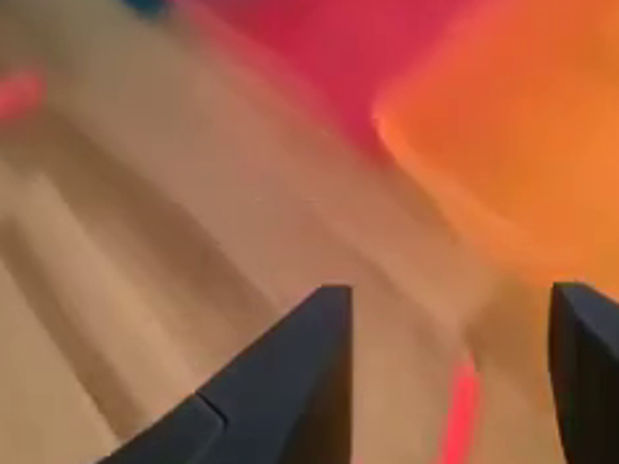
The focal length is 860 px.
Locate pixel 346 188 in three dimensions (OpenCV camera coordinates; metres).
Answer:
(0.019, -0.021, 0.405)

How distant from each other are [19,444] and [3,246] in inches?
4.69

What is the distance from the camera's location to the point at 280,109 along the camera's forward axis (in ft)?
1.475

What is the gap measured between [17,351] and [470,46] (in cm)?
26.1

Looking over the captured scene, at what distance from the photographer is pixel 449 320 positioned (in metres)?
0.348

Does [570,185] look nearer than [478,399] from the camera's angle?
No

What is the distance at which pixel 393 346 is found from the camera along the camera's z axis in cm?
35.3

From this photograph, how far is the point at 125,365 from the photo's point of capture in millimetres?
400

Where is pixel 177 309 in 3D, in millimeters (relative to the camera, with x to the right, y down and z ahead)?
(-60, 35, 406)

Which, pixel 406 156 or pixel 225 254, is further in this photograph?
pixel 225 254

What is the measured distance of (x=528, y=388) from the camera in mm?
321

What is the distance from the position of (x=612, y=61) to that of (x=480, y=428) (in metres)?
0.180

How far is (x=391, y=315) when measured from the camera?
1.182 ft

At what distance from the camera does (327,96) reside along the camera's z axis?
43.8cm

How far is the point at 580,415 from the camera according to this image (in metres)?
0.093

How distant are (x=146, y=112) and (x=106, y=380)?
16.2 cm

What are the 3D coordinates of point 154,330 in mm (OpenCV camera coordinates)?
(-70, 45, 405)

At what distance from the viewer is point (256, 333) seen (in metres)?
0.382

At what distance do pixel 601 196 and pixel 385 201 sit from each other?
97 mm

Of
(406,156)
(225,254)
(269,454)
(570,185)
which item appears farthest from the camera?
(225,254)

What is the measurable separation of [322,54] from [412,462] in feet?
0.751

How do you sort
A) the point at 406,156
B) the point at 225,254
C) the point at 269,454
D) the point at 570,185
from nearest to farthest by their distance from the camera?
the point at 269,454 < the point at 406,156 < the point at 570,185 < the point at 225,254

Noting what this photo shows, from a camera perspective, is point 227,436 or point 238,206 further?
point 238,206
